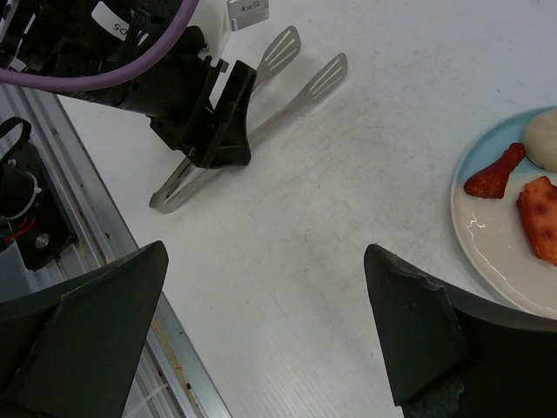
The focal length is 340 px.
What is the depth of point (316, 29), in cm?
44.2
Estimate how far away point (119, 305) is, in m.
0.107
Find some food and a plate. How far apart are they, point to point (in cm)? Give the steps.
Food: pixel (488, 183), depth ≈ 29.8 cm
Plate: pixel (488, 228), depth ≈ 30.6 cm
Difference across the image ≈ 4.1 cm
Depth difference = 30.6 - 29.8 = 0.8 cm
Distance = sqrt(difference across the image^2 + depth difference^2) = sqrt(4.1^2 + 0.8^2) = 4.2 cm
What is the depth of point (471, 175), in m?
0.321
